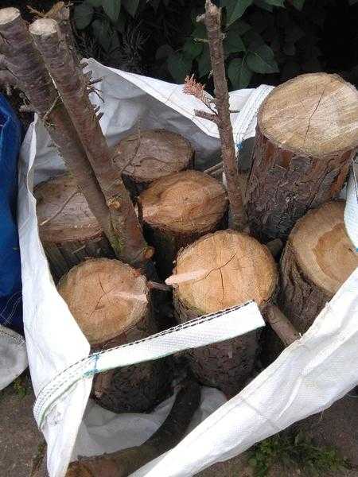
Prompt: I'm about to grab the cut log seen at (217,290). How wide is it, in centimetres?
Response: around 18.6 centimetres

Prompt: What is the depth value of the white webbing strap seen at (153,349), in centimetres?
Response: around 126.9 centimetres

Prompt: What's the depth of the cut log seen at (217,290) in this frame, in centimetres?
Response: around 139.4 centimetres

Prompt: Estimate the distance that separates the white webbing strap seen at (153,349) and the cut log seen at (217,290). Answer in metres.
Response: around 0.198 metres

